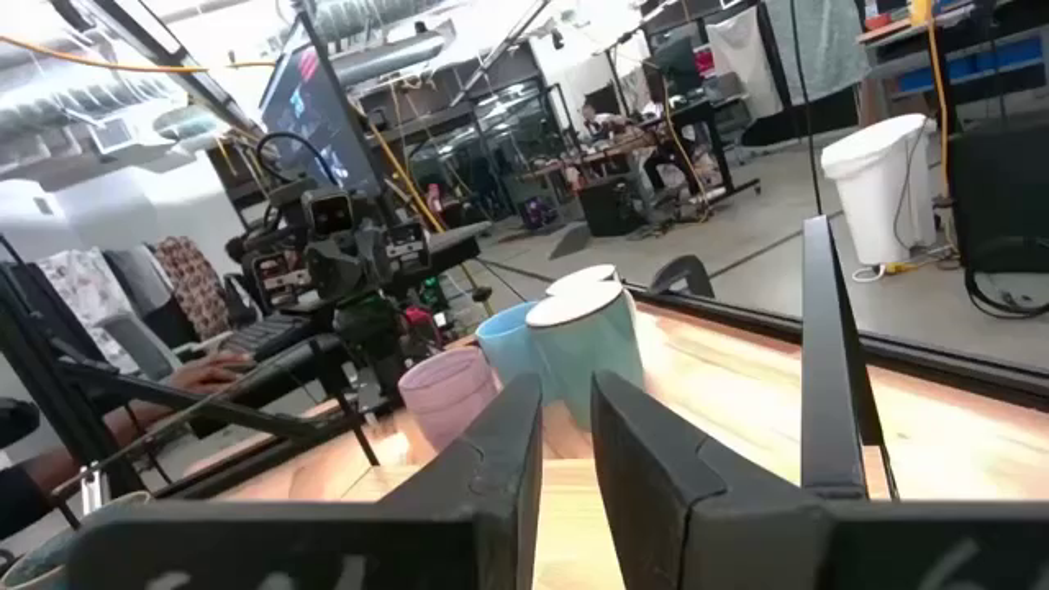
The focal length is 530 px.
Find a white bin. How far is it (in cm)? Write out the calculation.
Location: (864, 158)
Edges: (870, 126), (917, 245)
Size in pixels = √((917 − 870)² + (245 − 126)²) = 128 px
True size ≈ 61.4 cm
Depth = focal length × true size / size in pixels = 530 × 61.4 / 128 = 254.2 cm
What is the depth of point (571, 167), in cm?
535.1
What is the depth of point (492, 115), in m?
5.588
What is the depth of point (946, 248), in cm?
249.1
